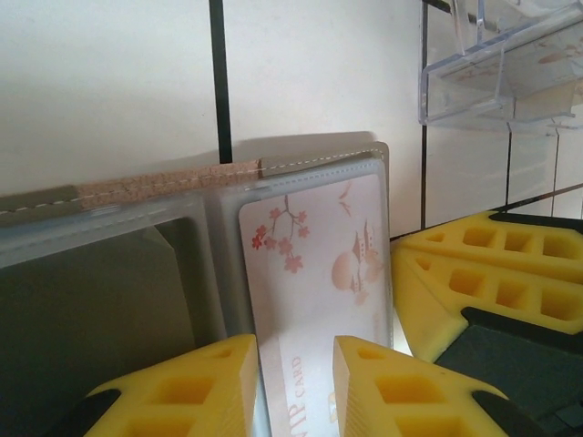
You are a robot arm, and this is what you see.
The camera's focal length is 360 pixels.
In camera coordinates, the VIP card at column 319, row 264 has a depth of 107 millimetres.
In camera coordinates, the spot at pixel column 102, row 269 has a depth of 73 millimetres.
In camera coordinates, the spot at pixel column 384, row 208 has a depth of 122 millimetres.
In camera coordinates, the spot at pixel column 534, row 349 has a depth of 95 millimetres.
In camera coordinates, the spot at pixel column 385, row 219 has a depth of 124 millimetres.
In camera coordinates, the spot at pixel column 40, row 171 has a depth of 71 millimetres.
